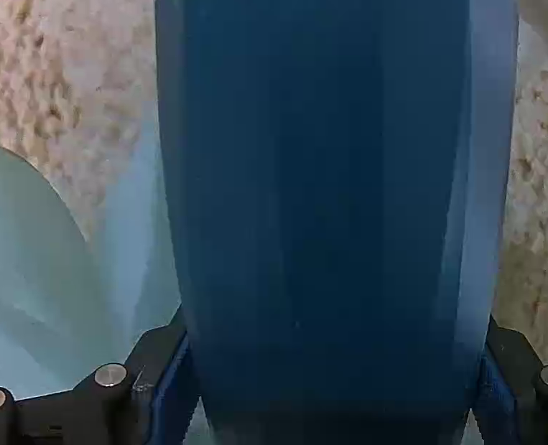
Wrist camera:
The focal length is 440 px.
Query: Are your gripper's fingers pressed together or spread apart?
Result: They are spread apart, with a dark blue object between them.
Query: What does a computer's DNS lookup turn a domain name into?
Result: An IP address
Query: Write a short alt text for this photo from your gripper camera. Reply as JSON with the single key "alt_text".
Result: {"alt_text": "Close-up of a dark blue faceted object between black gripper fingers, with a speckled beige surface and a pale blue-green shape behind it."}
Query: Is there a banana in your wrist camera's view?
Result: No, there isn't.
Query: Which is closest to the camera between the spot at (31, 93) and the spot at (279, 169)?
Result: the spot at (279, 169)
Query: Please compare the dark blue faceted cup near (335, 217) and the spot at (100, 303) and say which is nearer to the camera.
Result: the dark blue faceted cup near (335, 217)
